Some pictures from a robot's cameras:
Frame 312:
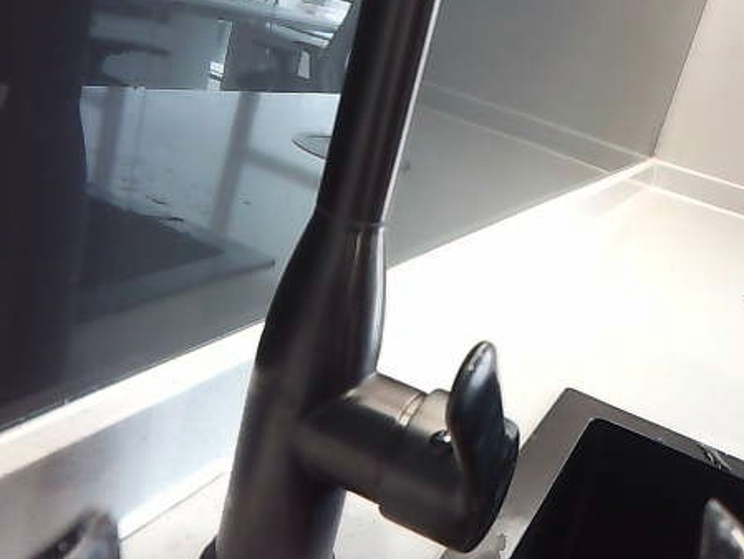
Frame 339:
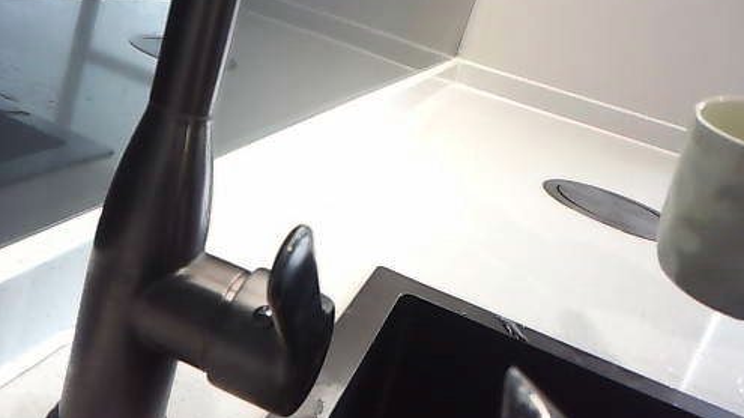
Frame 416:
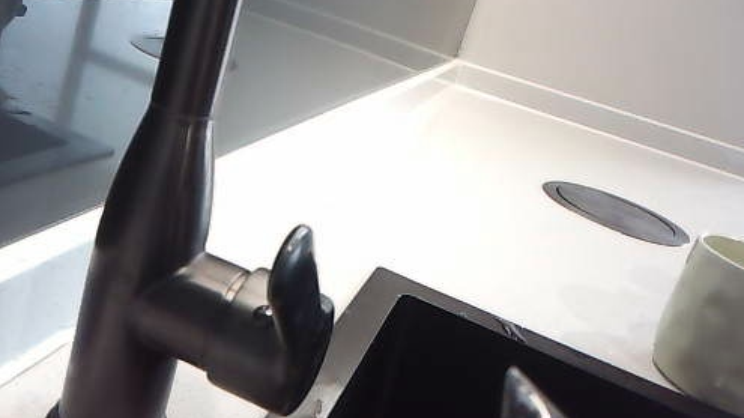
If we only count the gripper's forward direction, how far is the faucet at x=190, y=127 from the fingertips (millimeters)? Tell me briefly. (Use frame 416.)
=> 143 mm forward.
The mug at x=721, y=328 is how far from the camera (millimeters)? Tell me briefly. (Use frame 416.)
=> Looks like 429 mm.
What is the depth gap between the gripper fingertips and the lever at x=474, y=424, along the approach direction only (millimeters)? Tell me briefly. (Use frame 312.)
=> Around 70 mm forward.
